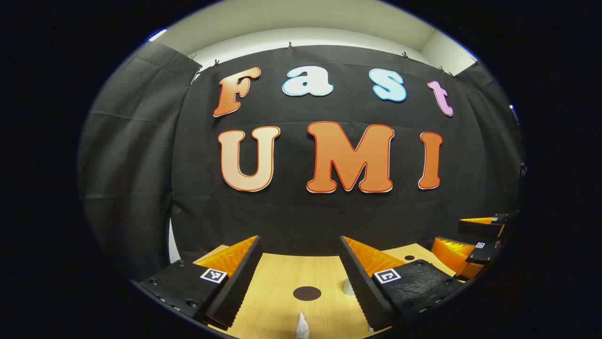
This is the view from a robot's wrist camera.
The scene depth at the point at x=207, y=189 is 67 centimeters.
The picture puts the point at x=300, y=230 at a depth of 65 centimeters.
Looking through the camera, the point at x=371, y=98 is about 60 centimeters away.
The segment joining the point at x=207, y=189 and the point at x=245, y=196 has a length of 23 centimeters.
